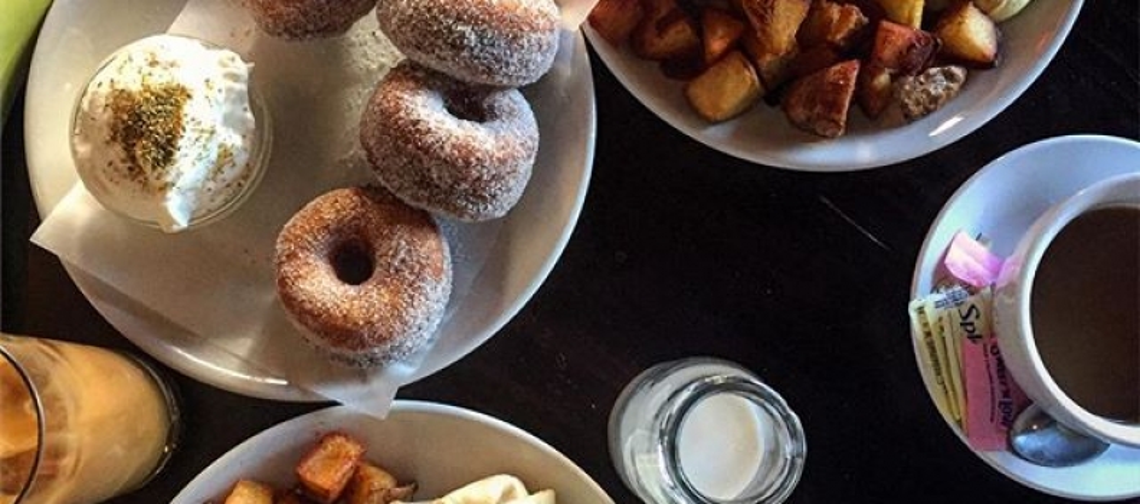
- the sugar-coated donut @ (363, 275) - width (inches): 3
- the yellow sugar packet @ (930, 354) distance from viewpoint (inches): 36
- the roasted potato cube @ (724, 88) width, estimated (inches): 1
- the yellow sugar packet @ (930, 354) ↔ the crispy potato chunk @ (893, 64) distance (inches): 5
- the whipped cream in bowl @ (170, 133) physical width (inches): 3
